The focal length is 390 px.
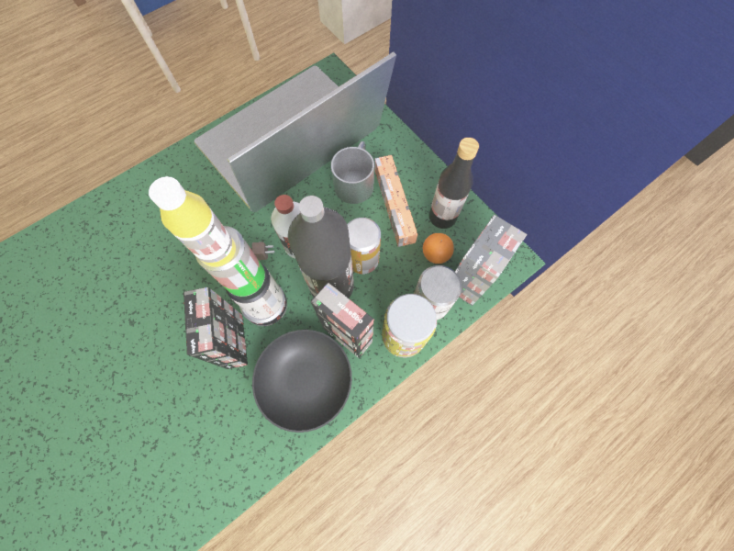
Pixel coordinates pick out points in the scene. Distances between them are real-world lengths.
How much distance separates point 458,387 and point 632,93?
944 millimetres

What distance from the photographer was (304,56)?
71.02 inches

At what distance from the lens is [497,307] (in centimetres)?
139.9

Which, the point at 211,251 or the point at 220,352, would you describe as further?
the point at 220,352

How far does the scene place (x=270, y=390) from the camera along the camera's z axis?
0.704 meters

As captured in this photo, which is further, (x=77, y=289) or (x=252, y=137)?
(x=252, y=137)

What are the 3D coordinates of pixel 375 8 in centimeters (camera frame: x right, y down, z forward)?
(3.9, -120.1, 178.0)

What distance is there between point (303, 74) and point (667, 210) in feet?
4.781

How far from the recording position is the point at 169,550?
0.634 m

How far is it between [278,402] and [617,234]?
141.5 centimetres

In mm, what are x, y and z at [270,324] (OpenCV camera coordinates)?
(-184, 93, 752)

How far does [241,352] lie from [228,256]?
0.262 metres

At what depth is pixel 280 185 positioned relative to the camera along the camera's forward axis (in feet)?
2.684

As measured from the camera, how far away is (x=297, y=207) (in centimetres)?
69.1

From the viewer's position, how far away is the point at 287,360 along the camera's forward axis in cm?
73.0

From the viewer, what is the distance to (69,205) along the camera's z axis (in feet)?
2.789

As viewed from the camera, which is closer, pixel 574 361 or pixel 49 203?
pixel 574 361
